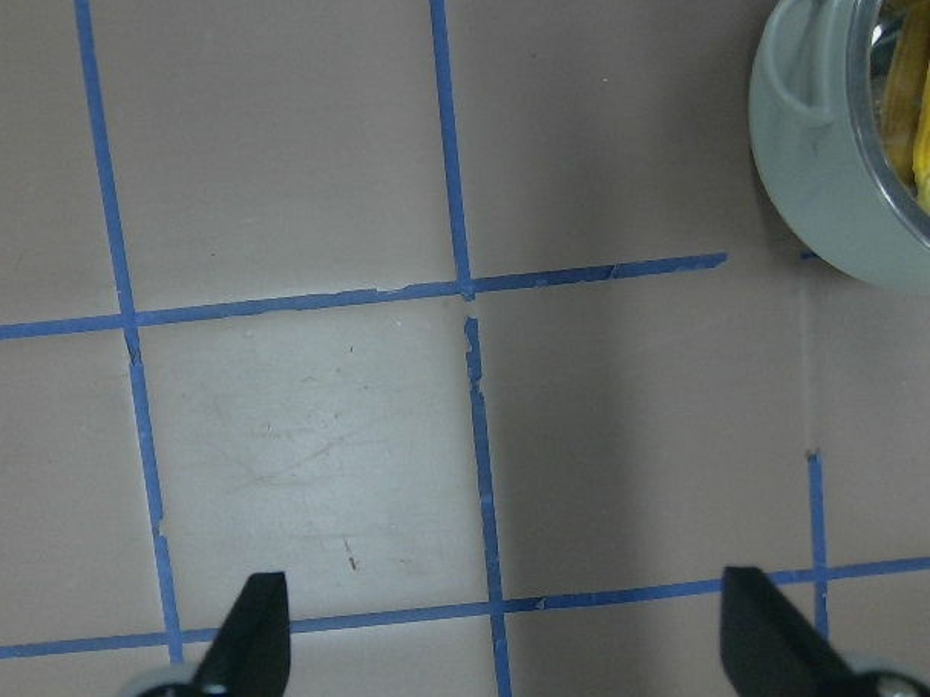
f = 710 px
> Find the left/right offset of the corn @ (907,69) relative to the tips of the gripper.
right by 27.3 cm
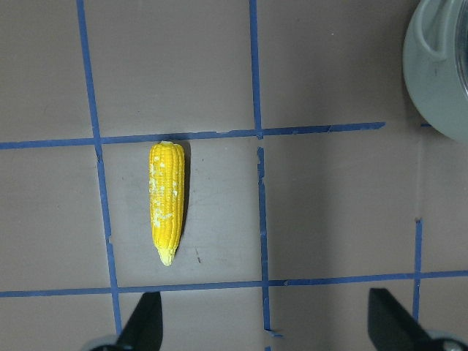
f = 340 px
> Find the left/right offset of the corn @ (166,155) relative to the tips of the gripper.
left by 10.9 cm
